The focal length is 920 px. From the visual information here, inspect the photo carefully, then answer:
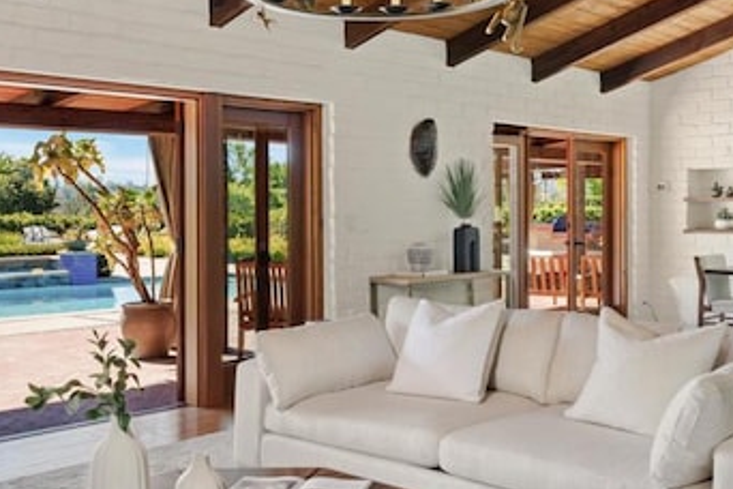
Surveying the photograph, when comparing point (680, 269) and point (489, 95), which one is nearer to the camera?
point (489, 95)

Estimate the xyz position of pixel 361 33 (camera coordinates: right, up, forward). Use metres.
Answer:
(-0.04, 1.47, 6.36)

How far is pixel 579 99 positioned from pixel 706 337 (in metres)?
5.64

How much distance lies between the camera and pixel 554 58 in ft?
26.1

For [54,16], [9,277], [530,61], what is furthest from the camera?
[9,277]

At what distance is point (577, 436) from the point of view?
3.31m

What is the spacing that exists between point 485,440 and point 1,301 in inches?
403

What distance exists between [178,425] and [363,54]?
290 centimetres

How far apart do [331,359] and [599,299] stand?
583cm

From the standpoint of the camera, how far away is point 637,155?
9449 mm

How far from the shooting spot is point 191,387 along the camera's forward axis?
19.0ft

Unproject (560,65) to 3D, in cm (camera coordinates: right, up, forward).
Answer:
(166, 154, 794)

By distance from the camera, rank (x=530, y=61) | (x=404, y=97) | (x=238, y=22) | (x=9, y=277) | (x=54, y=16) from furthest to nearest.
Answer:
(x=9, y=277)
(x=530, y=61)
(x=404, y=97)
(x=238, y=22)
(x=54, y=16)

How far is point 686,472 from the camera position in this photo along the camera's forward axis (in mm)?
2805

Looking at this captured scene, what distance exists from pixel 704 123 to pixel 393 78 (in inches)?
157

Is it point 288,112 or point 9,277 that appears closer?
point 288,112

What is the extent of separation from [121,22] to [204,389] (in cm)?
228

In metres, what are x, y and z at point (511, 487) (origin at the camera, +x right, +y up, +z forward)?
(0.49, -0.83, 3.22)

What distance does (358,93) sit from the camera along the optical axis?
6489mm

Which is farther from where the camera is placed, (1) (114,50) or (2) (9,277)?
(2) (9,277)

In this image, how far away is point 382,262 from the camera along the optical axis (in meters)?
6.70

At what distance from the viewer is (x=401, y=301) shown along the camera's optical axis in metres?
4.58

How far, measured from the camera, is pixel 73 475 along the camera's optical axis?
167 inches
